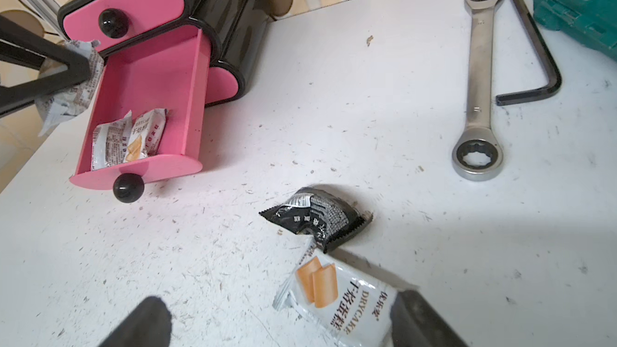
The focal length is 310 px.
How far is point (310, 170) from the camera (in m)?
0.308
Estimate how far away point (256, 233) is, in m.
0.290
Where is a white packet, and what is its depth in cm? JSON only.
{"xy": [333, 294], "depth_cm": 21.5}
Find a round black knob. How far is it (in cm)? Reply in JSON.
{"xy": [130, 182], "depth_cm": 32.9}
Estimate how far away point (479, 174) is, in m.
0.227
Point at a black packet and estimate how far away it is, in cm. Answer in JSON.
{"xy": [318, 215], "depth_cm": 24.0}
